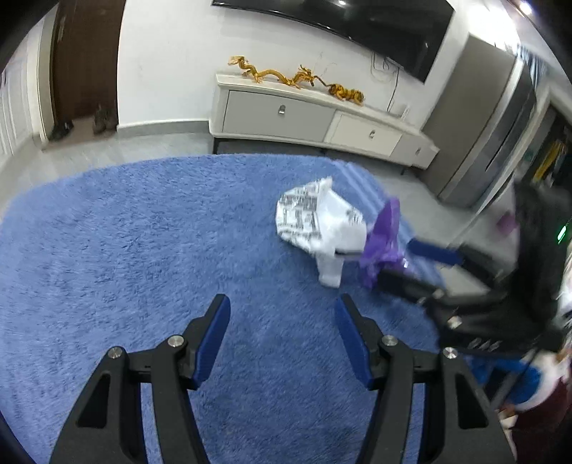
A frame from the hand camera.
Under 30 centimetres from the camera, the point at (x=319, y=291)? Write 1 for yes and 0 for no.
1
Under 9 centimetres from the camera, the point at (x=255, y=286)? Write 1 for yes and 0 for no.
0
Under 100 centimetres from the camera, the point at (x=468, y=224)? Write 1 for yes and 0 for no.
0
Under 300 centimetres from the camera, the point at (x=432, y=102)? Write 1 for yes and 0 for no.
1
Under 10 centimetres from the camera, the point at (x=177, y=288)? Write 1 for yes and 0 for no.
0
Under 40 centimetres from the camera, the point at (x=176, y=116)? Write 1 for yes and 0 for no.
0
